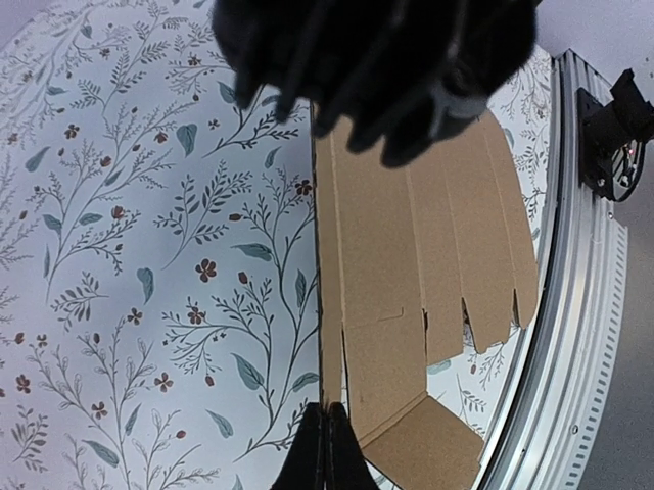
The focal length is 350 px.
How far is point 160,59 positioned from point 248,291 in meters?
0.26

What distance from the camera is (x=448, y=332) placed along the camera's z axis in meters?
0.22

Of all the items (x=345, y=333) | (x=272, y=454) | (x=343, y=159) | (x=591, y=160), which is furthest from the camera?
(x=591, y=160)

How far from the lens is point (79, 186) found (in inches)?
10.01

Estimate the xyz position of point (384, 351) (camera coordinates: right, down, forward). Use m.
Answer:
(0.029, 0.053, 0.158)

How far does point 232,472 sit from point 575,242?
42.0 cm

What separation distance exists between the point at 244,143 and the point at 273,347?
0.17m

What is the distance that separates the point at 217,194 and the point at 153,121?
3.94 inches

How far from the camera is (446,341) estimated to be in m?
0.22

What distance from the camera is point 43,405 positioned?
198 millimetres

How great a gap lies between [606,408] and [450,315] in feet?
0.96

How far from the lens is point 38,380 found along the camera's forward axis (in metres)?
0.20

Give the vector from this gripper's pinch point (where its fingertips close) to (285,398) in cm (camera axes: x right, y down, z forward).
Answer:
(-2.9, 6.7, 14.8)

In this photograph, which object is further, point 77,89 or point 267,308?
point 77,89

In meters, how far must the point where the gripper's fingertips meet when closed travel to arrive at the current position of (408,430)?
0.08

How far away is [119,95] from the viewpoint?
0.28 meters

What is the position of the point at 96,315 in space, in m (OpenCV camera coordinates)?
(-0.179, 0.061, 0.230)

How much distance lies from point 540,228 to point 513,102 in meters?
0.17

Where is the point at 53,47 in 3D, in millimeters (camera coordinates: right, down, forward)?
(-327, -232, 288)

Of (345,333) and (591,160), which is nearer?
(345,333)

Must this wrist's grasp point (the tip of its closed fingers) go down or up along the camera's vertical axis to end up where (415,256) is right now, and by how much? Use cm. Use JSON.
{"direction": "up", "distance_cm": 4.3}

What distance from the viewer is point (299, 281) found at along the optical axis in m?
0.27

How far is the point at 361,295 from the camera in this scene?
0.496ft

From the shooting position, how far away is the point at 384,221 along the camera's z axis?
0.18 m

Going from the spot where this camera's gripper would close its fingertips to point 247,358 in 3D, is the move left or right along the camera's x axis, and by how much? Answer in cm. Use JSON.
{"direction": "left", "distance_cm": 5.7}

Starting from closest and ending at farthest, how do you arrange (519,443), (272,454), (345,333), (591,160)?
(345,333), (272,454), (519,443), (591,160)

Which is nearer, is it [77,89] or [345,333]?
[345,333]
